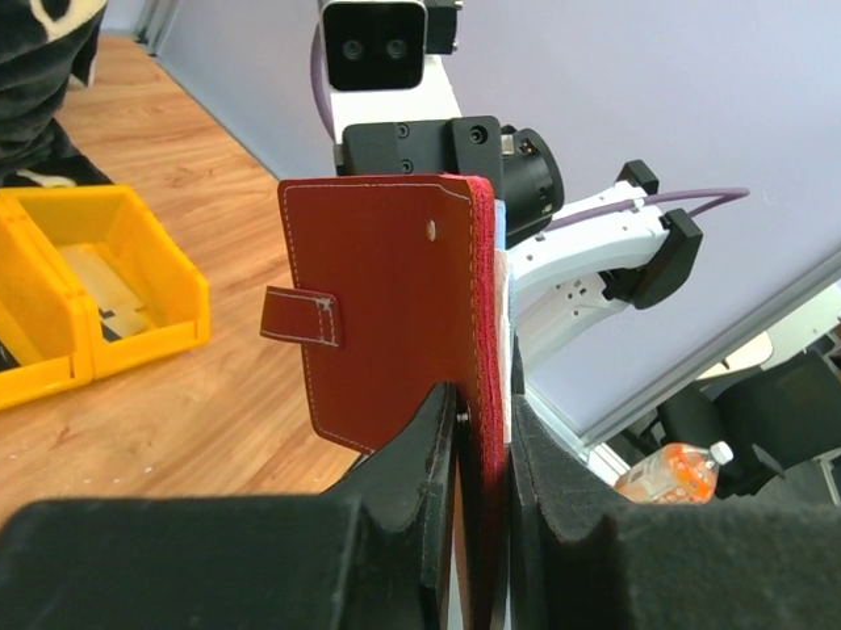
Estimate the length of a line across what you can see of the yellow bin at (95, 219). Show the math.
True size ≈ 18.3 cm
Edge pixels: (75, 187), (164, 355)
Size in the image = √((164 − 75)² + (355 − 187)²) = 190 px
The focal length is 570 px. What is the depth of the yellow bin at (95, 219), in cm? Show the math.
Distance from the camera = focal length × true size / size in the image = 570 × 18.3 / 190 = 54.9 cm
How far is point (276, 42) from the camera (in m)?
0.89
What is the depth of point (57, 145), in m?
0.62
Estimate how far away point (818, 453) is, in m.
2.26
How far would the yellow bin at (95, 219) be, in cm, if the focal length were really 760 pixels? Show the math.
Distance from the camera = focal length × true size / size in the image = 760 × 18.3 / 190 = 73.2 cm
